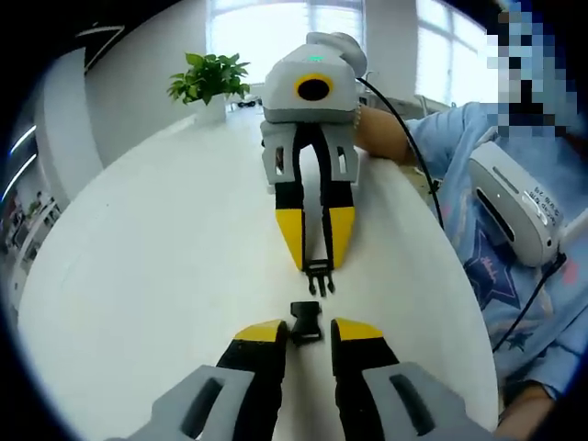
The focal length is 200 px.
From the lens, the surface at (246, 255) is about 16.1 centimeters away.
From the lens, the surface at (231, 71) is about 55.6 centimeters away.
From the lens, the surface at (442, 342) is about 9.4 centimeters away.
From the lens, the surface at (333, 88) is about 10.5 centimeters away.
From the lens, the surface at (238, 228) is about 18.8 centimeters away.
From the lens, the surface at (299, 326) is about 10.4 centimeters away.
